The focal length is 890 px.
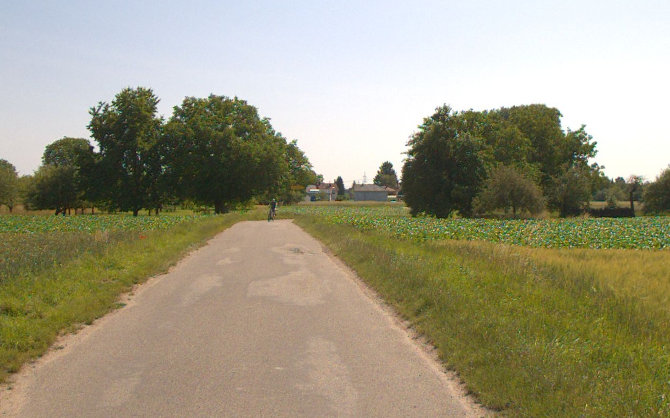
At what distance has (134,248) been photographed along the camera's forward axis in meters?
23.3

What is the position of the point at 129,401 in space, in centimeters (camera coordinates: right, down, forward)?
(-160, 142, 690)

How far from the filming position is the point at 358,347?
352 inches

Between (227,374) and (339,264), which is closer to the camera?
(227,374)

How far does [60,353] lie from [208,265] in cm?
1045

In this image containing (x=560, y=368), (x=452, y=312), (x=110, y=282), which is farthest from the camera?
(x=110, y=282)

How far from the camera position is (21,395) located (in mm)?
7159

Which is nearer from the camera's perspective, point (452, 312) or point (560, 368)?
point (560, 368)

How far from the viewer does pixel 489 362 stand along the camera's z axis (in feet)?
24.7

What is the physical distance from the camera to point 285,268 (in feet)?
60.2

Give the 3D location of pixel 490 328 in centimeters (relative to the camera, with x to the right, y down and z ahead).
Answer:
(151, 111, 868)

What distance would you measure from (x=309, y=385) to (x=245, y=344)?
1992 millimetres

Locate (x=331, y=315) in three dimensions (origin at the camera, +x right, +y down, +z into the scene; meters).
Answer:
(-0.05, 1.28, 11.19)

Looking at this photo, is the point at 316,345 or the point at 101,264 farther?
the point at 101,264

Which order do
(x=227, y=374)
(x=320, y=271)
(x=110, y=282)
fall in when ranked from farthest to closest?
(x=320, y=271)
(x=110, y=282)
(x=227, y=374)

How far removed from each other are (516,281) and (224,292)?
449 centimetres

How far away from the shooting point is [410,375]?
25.1 feet

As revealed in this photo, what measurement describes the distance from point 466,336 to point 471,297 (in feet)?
6.86

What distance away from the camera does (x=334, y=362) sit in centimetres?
824

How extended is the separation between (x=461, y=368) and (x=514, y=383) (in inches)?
39.6

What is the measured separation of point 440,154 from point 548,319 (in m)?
71.4

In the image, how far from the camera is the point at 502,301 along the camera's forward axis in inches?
420

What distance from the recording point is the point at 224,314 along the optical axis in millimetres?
11278
